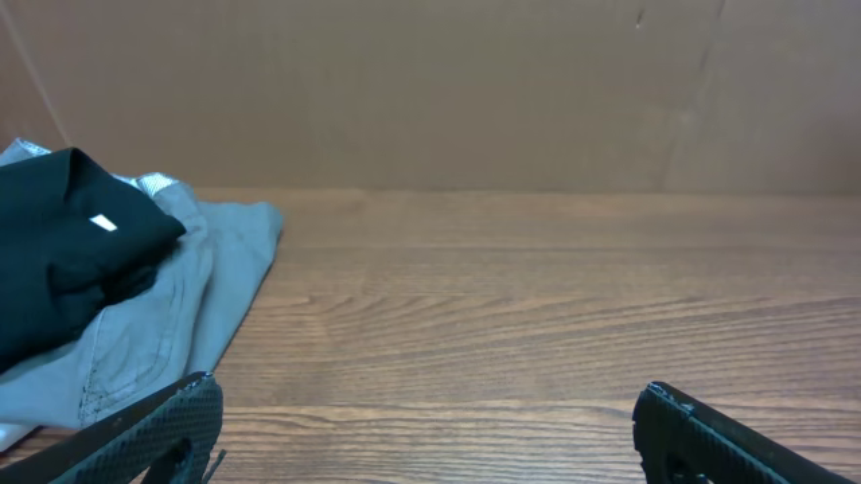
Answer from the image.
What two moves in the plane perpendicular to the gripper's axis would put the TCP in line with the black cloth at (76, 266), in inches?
Left 9.1 in and down 2.6 in.
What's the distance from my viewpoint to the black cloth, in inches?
11.1 in.
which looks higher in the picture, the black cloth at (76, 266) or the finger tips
The black cloth at (76, 266).
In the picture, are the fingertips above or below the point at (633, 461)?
Above.
